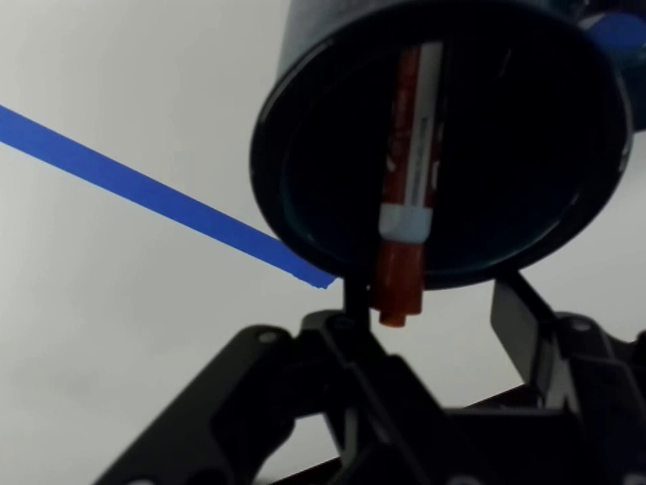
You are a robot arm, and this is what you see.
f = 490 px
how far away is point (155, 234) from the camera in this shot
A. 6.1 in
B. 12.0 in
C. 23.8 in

B

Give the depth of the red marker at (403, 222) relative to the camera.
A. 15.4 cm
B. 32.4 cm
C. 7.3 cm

A

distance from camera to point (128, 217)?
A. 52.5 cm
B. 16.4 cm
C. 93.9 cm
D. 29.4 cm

D

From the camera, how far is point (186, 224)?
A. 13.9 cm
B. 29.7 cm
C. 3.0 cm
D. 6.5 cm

B

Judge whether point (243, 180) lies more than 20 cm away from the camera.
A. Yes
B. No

A

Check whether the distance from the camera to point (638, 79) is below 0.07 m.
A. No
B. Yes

A

